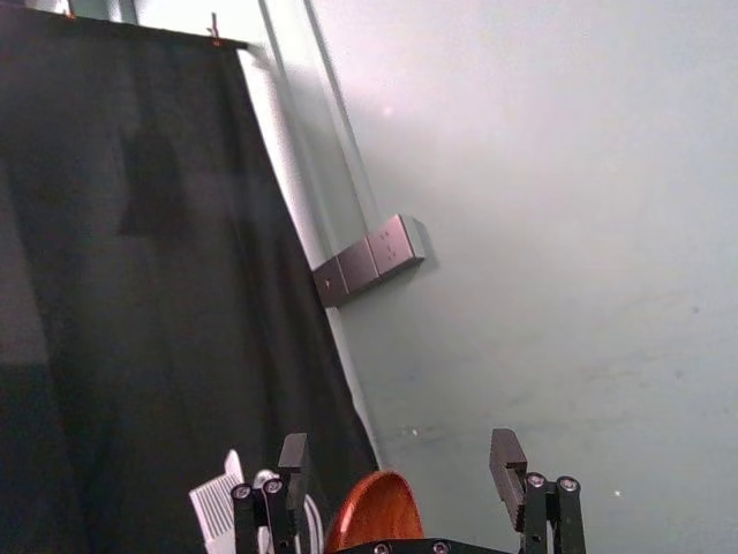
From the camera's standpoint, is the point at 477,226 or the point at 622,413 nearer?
the point at 622,413

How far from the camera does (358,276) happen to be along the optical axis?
87.3 centimetres

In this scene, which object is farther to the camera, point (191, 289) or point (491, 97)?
point (191, 289)

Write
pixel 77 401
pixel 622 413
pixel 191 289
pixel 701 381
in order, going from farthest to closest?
pixel 191 289 → pixel 77 401 → pixel 622 413 → pixel 701 381

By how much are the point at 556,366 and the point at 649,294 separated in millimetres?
162

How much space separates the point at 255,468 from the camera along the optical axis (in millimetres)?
815

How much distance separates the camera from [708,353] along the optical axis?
548 mm

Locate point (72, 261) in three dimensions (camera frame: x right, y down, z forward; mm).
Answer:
(-511, -29, 777)

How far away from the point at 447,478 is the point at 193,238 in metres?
0.665

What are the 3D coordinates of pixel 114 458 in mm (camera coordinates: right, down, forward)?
(-404, 288, 717)

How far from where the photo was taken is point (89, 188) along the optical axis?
835mm

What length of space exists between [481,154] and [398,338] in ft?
1.192

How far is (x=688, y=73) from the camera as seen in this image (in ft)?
1.812

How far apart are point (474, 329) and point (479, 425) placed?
0.525 ft

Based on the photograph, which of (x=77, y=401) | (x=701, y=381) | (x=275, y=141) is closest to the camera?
(x=701, y=381)

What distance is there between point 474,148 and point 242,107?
624 millimetres

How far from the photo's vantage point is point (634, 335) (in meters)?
0.600

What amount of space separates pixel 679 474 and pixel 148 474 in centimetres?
77.4

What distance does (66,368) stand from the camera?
0.722 m

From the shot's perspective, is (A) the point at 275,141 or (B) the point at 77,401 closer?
(B) the point at 77,401

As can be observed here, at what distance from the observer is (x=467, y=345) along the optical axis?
0.765 metres

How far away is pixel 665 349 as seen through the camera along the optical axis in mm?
577

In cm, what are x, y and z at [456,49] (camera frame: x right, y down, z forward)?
(14.8, -38.7, 76.3)
